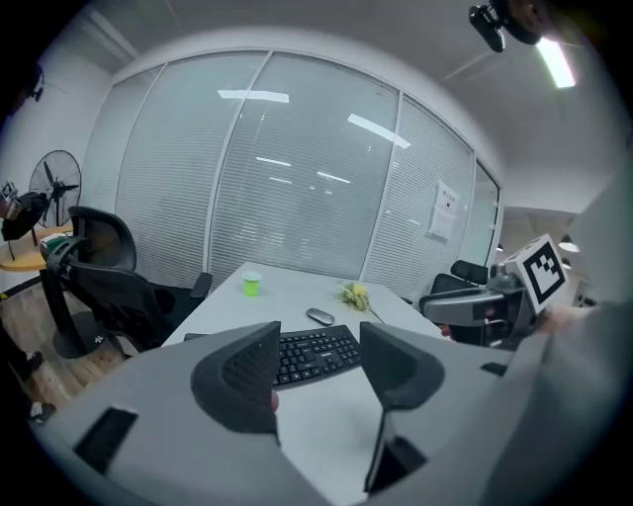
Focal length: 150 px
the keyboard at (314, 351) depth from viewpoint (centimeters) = 32
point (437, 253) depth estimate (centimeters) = 110
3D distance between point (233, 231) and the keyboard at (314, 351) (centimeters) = 81
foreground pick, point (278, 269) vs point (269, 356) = point (269, 356)
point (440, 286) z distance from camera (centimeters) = 104
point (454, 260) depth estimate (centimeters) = 115
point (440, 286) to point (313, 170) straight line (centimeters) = 134
